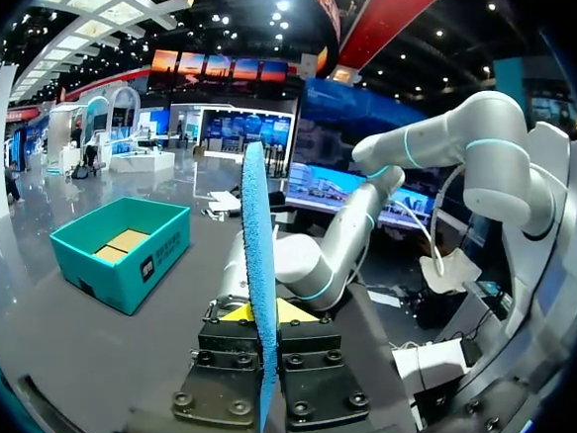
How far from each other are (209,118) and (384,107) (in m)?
5.644

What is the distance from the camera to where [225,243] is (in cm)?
74.6

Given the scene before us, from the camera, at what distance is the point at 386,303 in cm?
163.0

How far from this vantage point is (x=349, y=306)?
528 mm

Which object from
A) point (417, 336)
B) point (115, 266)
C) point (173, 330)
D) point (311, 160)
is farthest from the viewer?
point (311, 160)

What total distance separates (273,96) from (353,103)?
15.612ft

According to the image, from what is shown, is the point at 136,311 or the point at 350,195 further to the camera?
the point at 350,195

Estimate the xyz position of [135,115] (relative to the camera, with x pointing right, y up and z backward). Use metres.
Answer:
(-4.167, 2.863, -4.118)

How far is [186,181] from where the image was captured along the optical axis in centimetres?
403.8

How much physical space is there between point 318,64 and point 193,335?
22.824 ft

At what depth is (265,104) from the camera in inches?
223.57

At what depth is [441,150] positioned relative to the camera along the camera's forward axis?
0.967ft

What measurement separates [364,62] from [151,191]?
6.020 meters

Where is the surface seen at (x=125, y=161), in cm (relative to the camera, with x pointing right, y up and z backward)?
(-383.1, 135.0, -372.5)

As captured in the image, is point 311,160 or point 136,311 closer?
point 136,311

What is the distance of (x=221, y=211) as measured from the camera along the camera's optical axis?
309.4 cm

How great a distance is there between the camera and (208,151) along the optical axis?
6047mm
